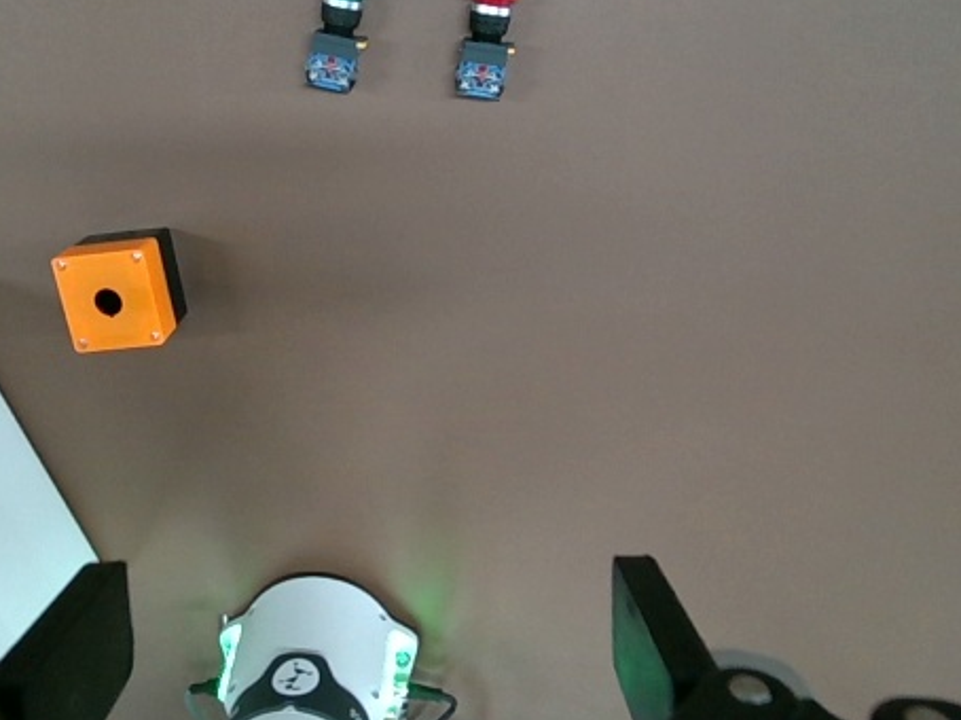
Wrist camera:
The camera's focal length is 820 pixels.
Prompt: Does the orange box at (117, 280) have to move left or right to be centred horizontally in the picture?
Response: right

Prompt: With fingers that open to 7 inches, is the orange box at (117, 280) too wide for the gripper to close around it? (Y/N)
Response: N

